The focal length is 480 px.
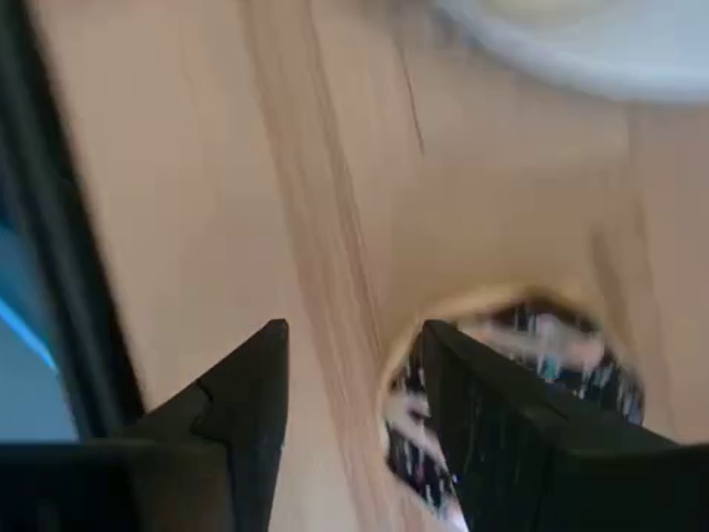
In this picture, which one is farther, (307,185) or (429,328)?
(307,185)

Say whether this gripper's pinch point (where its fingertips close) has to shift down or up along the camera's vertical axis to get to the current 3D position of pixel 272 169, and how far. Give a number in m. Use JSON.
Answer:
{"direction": "up", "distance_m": 0.052}

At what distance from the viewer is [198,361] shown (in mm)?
172

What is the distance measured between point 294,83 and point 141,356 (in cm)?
11.2

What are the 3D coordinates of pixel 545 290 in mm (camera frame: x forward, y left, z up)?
(167, -64, -8)

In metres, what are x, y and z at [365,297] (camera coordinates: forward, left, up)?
(0.168, -0.003, -0.011)

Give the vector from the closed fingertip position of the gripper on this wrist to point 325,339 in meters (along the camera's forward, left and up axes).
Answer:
(0.061, 0.012, -0.007)

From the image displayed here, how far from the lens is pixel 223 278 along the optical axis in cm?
16.8

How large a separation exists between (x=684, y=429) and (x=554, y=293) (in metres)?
0.07

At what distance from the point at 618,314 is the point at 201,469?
6.27 inches

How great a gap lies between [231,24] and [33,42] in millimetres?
70

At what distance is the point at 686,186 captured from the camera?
0.538 feet

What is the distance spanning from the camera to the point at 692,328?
0.17 m

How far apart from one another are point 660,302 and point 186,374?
6.57 inches

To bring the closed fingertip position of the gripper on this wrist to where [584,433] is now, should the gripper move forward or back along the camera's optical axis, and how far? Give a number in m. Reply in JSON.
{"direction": "back", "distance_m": 0.049}

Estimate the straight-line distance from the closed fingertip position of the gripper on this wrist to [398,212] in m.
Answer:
0.07

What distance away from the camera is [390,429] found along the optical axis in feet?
0.51

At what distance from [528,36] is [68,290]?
0.17m

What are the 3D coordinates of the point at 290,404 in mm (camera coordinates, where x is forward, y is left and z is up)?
(173, 24, -50)

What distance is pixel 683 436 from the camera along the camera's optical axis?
17.5 cm

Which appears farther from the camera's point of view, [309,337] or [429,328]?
[309,337]

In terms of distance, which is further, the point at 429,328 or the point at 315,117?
the point at 315,117

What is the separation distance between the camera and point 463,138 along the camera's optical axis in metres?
0.16

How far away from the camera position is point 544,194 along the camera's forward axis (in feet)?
0.54

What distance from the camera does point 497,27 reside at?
5.10 inches
